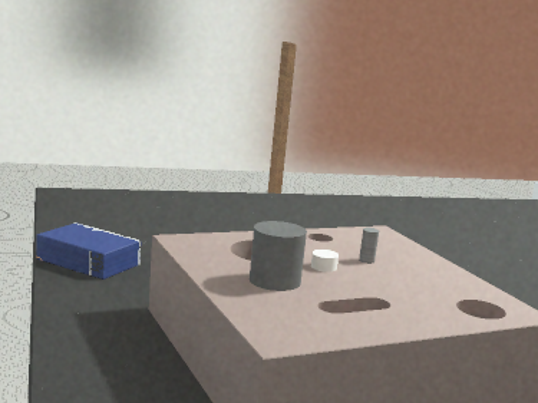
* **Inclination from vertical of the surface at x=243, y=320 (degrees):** 90
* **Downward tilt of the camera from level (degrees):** 15
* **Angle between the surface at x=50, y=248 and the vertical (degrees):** 0
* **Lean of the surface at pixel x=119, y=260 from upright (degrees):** 0
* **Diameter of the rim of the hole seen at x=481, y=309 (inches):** 1
